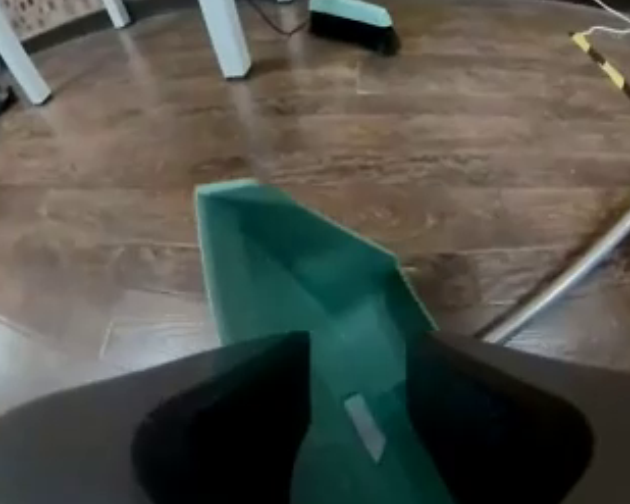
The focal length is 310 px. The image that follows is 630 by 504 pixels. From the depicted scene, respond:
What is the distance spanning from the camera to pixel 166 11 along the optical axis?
3.112ft

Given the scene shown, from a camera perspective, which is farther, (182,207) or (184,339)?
(182,207)

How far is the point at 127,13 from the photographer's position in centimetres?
94.0

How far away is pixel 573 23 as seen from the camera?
57.8 centimetres

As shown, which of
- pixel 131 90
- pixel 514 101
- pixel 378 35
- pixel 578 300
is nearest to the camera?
pixel 578 300

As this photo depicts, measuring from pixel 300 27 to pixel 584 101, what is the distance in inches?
28.87

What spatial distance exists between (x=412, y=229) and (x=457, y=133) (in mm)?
204

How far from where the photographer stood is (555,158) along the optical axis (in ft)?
1.258

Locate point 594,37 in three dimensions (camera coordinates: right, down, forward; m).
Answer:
(0.812, -0.587, 0.531)

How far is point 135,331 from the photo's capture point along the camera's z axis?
369 millimetres

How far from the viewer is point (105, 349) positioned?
364mm

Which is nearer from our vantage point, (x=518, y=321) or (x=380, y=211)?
(x=518, y=321)

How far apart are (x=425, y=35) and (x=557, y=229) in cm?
58.4

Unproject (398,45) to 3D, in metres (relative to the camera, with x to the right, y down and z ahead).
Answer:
(0.182, -0.459, 0.570)

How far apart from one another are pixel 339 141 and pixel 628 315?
474 mm

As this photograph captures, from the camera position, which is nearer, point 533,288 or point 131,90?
point 533,288

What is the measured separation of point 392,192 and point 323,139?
0.506ft

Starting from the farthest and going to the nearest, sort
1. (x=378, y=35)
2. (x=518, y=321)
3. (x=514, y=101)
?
(x=378, y=35) > (x=514, y=101) > (x=518, y=321)

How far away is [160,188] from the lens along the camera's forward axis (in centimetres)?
47.6

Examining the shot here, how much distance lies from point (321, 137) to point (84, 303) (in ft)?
1.424

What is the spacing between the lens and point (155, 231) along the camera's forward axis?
43.6 cm

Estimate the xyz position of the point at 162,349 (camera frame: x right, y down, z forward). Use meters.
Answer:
(-0.180, 0.119, 0.355)

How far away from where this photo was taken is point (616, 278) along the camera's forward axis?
286 millimetres
